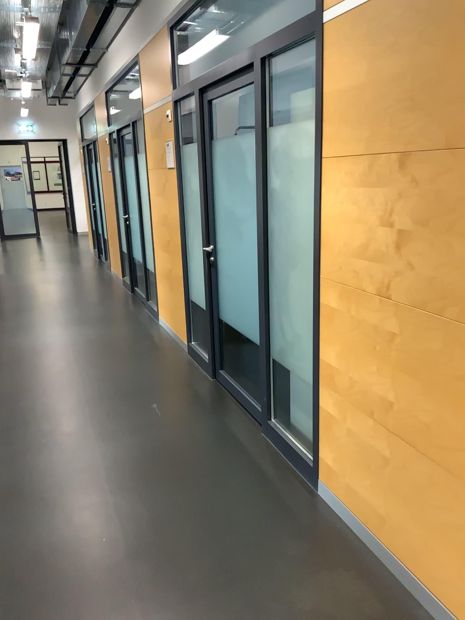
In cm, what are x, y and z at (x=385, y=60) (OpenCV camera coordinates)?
(51, -80, 170)

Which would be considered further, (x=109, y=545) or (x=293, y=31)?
(x=293, y=31)

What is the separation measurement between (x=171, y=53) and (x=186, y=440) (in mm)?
2947

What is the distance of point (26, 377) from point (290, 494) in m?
2.44

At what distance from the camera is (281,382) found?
2.88 m

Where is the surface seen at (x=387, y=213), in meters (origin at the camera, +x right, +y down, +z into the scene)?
(0.54, -0.31, 1.78)

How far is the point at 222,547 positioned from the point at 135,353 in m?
2.48

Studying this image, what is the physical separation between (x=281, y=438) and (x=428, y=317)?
1479mm

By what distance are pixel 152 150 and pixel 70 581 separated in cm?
354

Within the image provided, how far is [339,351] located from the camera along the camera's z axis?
7.20 feet

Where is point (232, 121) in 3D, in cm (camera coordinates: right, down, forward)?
(1, -160, 454)

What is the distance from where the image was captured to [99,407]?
3459 mm

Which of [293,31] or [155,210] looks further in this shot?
[155,210]

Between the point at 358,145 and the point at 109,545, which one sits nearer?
the point at 358,145

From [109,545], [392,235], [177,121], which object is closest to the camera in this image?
[392,235]

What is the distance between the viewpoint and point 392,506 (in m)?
1.95

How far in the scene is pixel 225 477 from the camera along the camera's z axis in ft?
8.69

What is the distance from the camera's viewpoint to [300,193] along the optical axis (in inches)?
110

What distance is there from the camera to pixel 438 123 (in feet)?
4.95

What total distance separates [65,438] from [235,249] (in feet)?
6.90

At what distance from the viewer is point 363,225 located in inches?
75.7

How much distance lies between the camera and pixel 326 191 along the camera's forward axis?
2143mm

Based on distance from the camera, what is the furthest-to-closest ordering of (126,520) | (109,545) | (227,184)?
(227,184), (126,520), (109,545)
